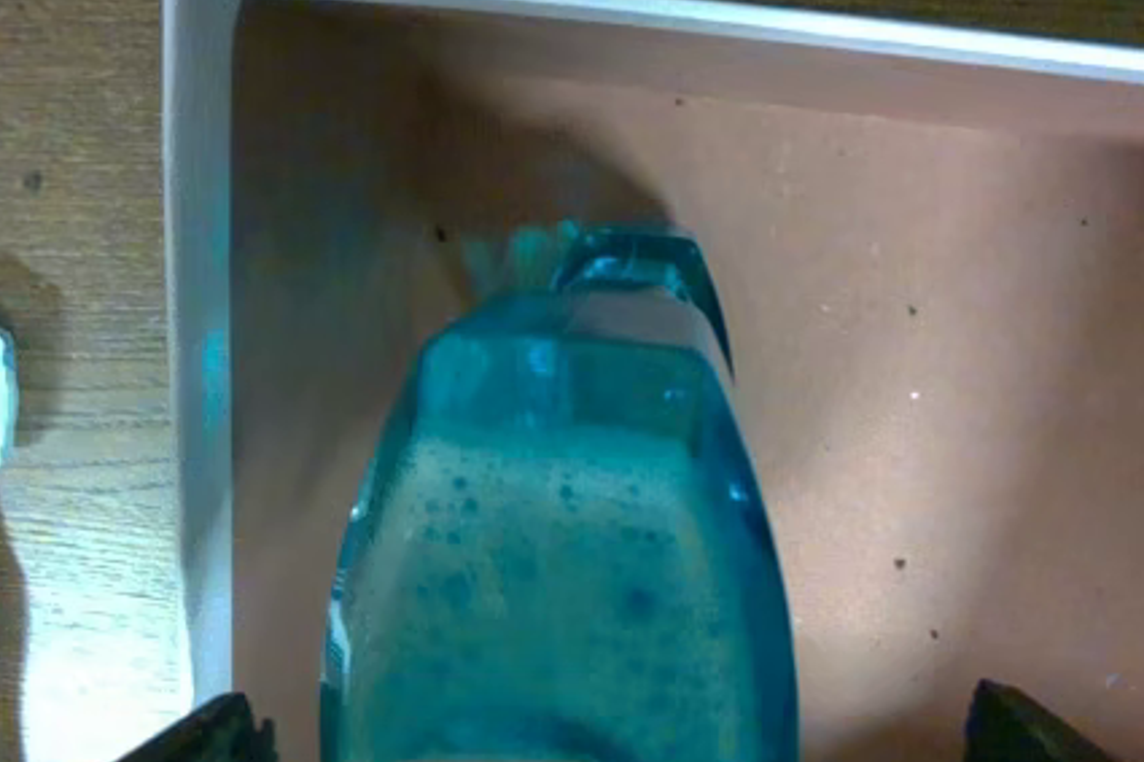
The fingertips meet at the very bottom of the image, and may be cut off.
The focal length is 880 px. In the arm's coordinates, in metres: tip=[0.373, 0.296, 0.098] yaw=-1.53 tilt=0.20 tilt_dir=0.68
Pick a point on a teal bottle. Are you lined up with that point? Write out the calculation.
Teal bottle: pixel (563, 628)
Spot straight below the gripper: (642, 453)
Error right in the image ≈ 0.001 m
Error up in the image ≈ 0.021 m (measured parallel to the ground, though from here the point appears below the landing spot)
Image right, in the arm's axes = (cos(yaw), sin(yaw)) = (cos(-1.53), sin(-1.53)) = (0.041, -0.999)
Image up, in the arm's axes = (-sin(yaw), cos(yaw)) = (0.999, 0.041)
Move = error right × image right + error up × image up = 0.001 × (0.041, -0.999) + 0.021 × (0.999, 0.041) = (0.021, 0.000) m
New position = tip + move = (0.373, 0.296) + (0.021, 0.000) = (0.394, 0.296) m
Length of the move = √(0.021² + 0.000²) = 0.021 m
Lined up (within 0.02 m)? 0.021 ≥ 0.02, so no
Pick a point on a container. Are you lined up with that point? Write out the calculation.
Container: pixel (1078, 254)
Spot straight below the gripper: (642, 453)
Error right in the image ≈ 0.087 m
Error up in the image ≈ 0.045 m
Image right, in the arm's axes = (cos(yaw), sin(yaw)) = (cos(-1.53), sin(-1.53)) = (0.041, -0.999)
Image up, in the arm's axes = (-sin(yaw), cos(yaw)) = (0.999, 0.041)
Move = error right × image right + error up × image up = 0.087 × (0.041, -0.999) + 0.045 × (0.999, 0.041) = (0.049, -0.085) m
New position = tip + move = (0.373, 0.296) + (0.049, -0.085) = (0.422, 0.211) m
Length of the move = √(0.049² + (-0.085)²) = 0.098 m
Lined up (within 0.02 m)? 0.098 ≥ 0.02, so no
